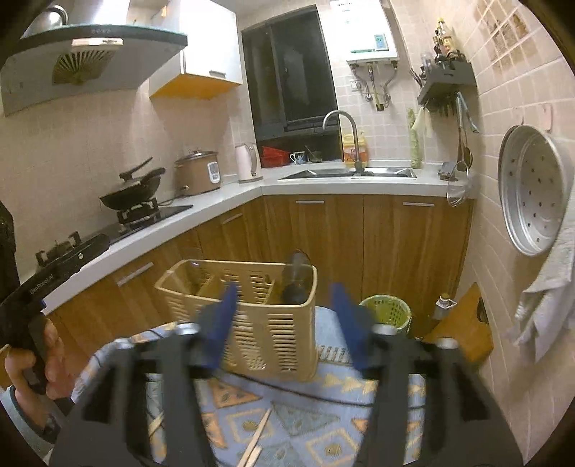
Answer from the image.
the spot at pixel (252, 246) depth from viewpoint: 1125 mm
the spot at pixel (465, 230) camera distance: 747 mm
camera-nearest of the spot at pixel (420, 192) and the spot at pixel (373, 293): The spot at pixel (420, 192)
distance from the spot at pixel (202, 149) to the spot at pixel (250, 328): 1535 mm
